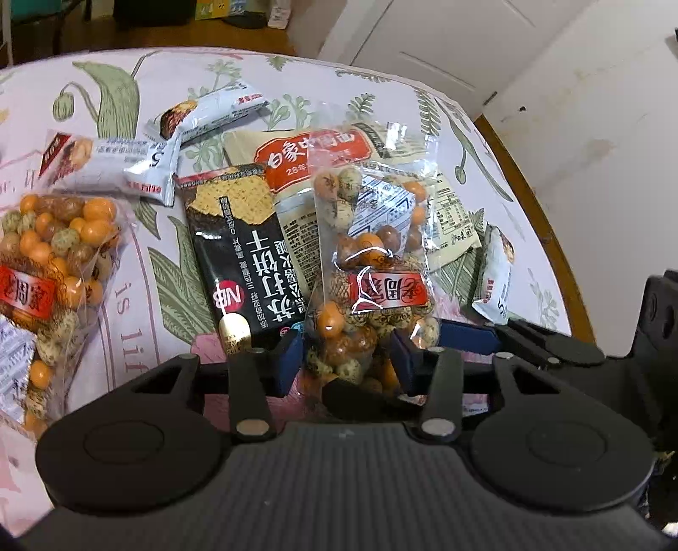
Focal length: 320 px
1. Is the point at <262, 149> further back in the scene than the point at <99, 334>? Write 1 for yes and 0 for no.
1
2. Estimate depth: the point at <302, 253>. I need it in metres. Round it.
0.19 m
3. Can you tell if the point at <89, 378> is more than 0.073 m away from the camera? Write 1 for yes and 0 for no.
1
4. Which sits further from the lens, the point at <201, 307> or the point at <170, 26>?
The point at <170, 26>
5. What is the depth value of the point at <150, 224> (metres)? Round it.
0.17 m
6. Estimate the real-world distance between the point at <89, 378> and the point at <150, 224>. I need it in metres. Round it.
0.10 m
